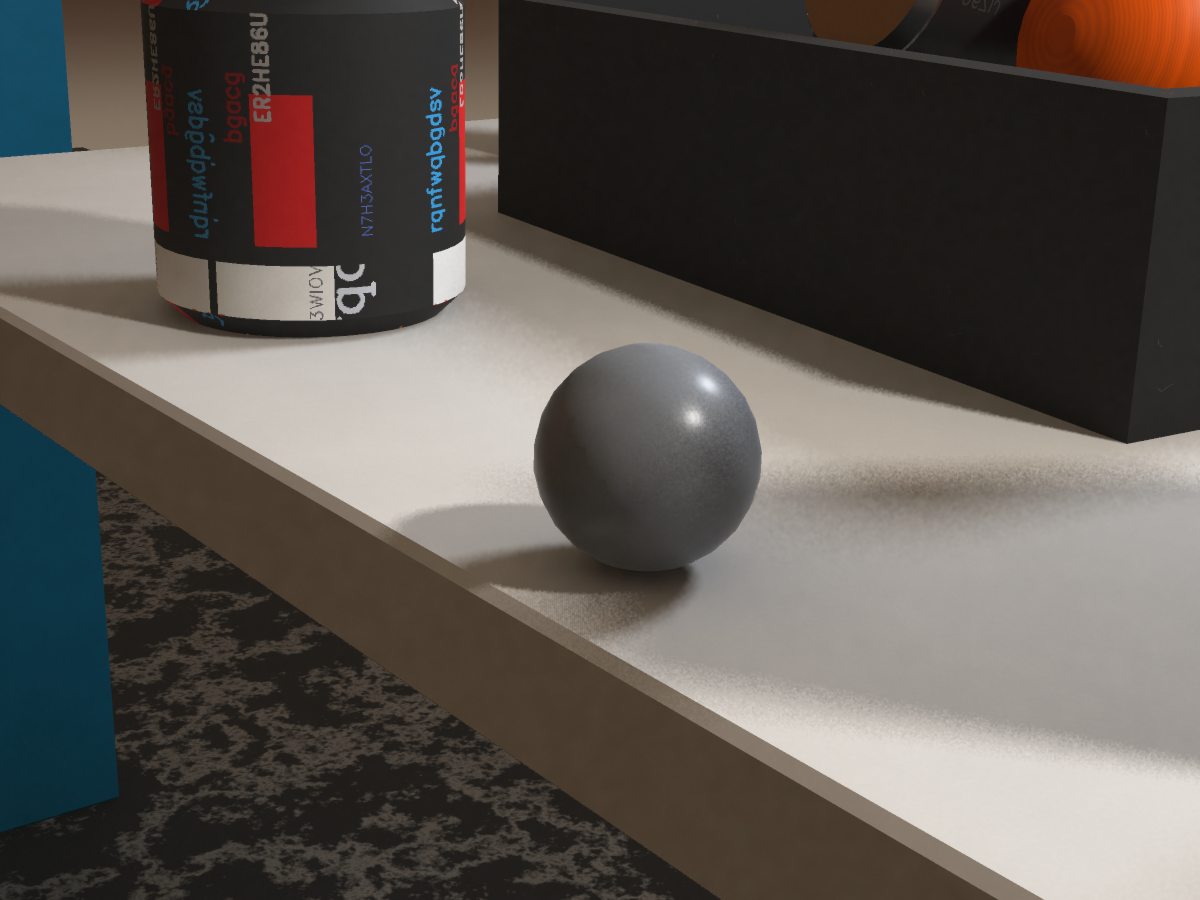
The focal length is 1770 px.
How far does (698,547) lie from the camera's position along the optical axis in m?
0.300

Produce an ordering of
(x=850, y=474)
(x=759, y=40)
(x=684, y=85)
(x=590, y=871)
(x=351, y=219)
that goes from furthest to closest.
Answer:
1. (x=590, y=871)
2. (x=684, y=85)
3. (x=759, y=40)
4. (x=351, y=219)
5. (x=850, y=474)

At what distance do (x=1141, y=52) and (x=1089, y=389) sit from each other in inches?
4.19

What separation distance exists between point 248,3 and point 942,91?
0.169 metres

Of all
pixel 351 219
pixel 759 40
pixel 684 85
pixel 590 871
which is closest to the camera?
pixel 351 219

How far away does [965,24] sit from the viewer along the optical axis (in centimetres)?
49.7

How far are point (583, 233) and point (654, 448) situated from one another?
0.302 meters

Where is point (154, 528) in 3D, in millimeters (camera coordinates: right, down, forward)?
(-617, 109, 2457)

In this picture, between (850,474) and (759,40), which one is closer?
(850,474)

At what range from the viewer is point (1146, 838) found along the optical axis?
0.752ft

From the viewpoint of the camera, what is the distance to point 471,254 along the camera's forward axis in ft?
1.852

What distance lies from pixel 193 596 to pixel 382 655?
77.09 inches

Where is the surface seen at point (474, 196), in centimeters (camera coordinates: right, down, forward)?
(-4.7, -9.5, 66.3)

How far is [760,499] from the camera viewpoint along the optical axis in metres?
0.350

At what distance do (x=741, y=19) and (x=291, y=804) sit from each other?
1.260m

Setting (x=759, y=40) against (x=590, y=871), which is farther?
(x=590, y=871)

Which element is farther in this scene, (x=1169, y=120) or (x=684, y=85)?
(x=684, y=85)

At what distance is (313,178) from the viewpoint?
0.443 metres

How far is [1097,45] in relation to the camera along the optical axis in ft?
1.497

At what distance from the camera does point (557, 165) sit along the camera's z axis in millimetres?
592

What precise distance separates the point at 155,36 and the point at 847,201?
0.182 meters

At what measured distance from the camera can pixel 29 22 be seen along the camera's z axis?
1497mm

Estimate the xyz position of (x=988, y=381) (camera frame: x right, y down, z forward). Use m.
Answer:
(0.093, -0.016, 0.425)
